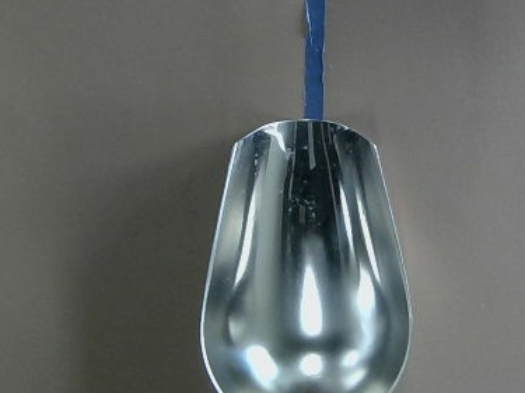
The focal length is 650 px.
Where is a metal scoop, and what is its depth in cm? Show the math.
Pixel: (307, 313)
Opposite edges: (205, 297), (410, 320)
Apparent size = √((410 − 205)² + (320 − 297)²) = 206 px
Actual size ≈ 9.9 cm
Distance from the camera = focal length × actual size ÷ apparent size = 650 × 9.9 ÷ 206 = 31.2 cm
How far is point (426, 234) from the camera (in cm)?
34.1
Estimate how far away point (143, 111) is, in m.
0.336
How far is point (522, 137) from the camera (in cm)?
33.8
